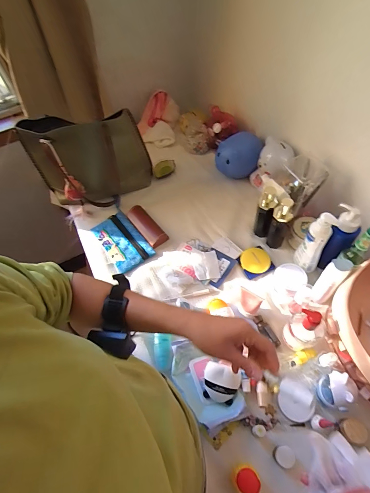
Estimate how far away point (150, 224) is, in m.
0.864
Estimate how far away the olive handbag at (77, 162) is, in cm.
86.2
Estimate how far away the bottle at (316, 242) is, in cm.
68.8
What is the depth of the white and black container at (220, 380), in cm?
61.1
